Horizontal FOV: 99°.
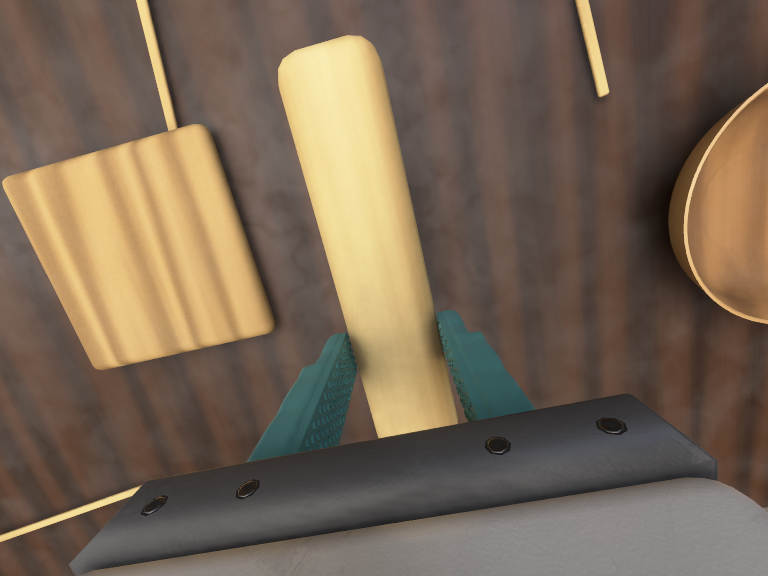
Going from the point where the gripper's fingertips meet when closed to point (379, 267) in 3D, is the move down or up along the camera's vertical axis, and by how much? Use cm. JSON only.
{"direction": "up", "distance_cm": 4.0}

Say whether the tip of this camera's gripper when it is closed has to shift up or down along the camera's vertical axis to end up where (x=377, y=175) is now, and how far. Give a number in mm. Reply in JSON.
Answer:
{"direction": "up", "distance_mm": 82}

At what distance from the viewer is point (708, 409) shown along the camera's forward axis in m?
0.317

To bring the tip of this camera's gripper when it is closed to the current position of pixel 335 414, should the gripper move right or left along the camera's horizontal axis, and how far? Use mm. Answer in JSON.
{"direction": "left", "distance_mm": 26}

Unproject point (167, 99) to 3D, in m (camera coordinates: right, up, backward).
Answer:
(-0.168, 0.146, -0.254)

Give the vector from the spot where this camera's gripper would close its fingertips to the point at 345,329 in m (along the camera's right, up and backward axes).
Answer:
(-0.043, -0.009, -0.122)

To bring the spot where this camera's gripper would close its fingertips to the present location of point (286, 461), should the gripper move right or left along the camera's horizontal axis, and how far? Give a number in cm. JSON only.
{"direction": "left", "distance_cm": 2.8}

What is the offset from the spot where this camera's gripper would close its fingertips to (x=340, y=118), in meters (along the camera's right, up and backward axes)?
(-0.026, 0.106, 0.037)

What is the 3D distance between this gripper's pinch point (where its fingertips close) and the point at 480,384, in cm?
8.6

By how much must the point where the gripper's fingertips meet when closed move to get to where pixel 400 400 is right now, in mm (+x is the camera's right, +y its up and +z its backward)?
(2, -32, 4)

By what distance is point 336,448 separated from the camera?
72 mm

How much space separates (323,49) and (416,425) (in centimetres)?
19.0

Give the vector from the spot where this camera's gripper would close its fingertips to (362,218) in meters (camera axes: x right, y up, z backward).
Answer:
(-0.017, 0.063, 0.027)

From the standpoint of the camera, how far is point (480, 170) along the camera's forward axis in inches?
10.54

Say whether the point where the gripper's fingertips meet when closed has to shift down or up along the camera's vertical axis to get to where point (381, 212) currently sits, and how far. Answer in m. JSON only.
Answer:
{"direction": "up", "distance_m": 0.066}

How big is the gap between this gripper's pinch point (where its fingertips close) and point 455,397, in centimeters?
17.0

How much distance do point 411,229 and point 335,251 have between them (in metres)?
0.039

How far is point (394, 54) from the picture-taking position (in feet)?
0.815

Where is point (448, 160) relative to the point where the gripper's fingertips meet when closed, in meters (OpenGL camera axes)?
(0.046, 0.134, -0.083)
